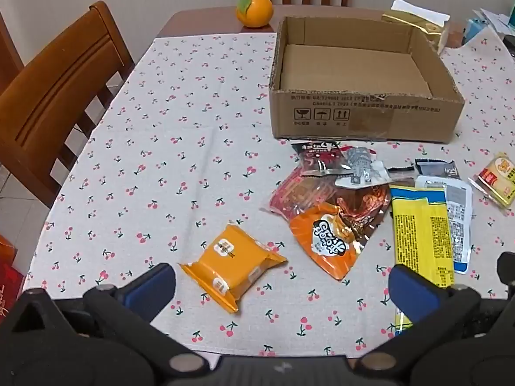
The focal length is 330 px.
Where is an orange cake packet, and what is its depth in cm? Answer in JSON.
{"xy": [231, 272], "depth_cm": 29.1}
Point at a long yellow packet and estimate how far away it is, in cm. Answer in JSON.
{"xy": [422, 240], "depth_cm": 31.4}
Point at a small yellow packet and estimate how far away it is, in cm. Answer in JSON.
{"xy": [501, 179], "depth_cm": 36.2}
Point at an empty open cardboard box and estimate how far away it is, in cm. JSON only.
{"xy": [363, 114], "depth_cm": 39.2}
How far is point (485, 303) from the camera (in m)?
0.082
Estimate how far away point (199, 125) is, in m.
0.454
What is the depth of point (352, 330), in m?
0.282
